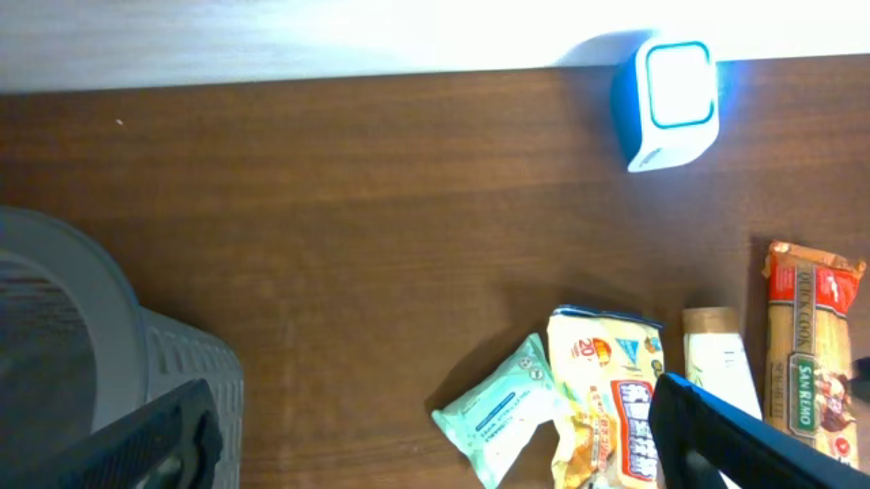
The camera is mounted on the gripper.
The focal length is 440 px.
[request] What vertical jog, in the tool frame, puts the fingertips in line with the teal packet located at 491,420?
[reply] Down: 25.6 cm.
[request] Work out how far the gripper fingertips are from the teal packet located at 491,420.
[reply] About 34.6 cm.
